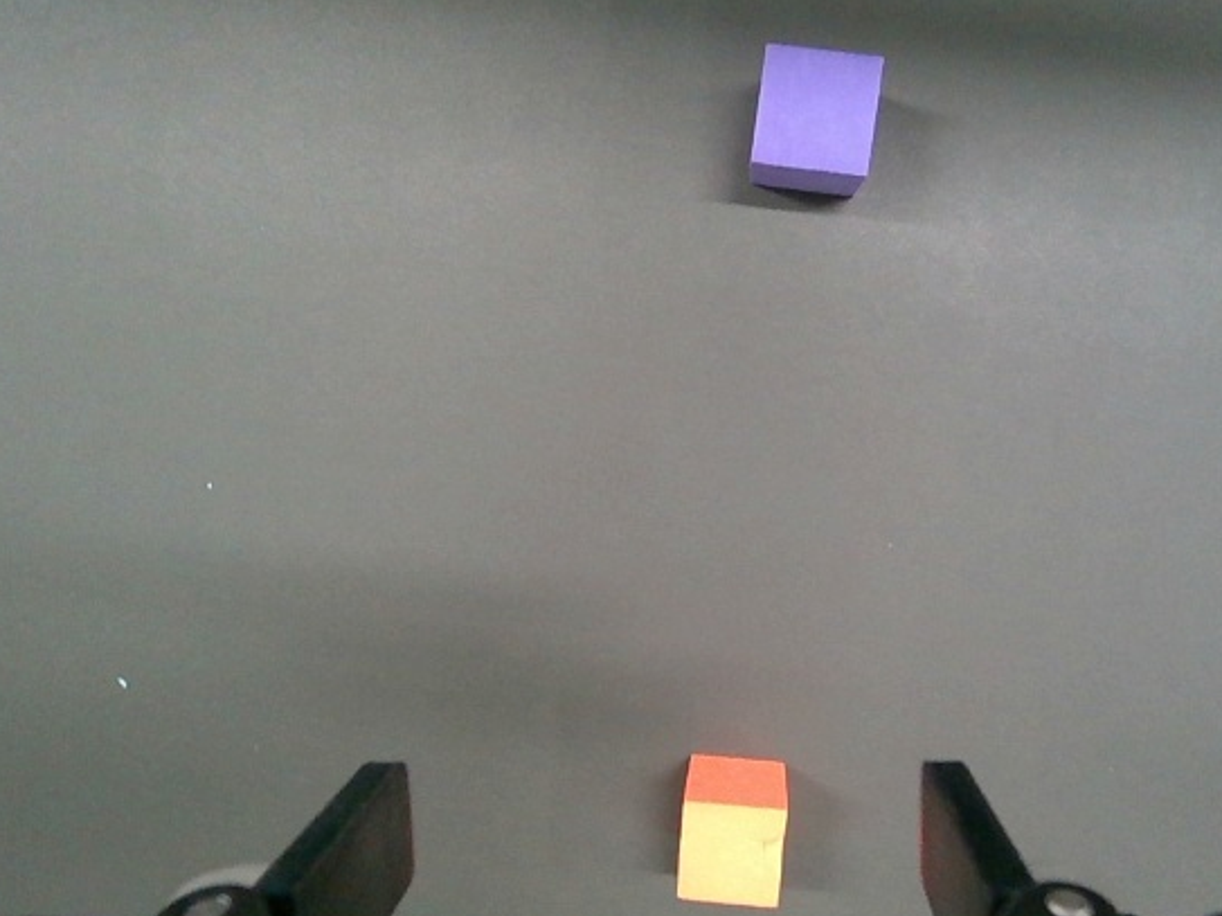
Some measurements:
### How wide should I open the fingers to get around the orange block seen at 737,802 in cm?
5.8 cm

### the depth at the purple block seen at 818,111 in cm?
44.6 cm

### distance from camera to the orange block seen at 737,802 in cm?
50.2 cm

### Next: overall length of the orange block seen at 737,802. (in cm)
8.3 cm

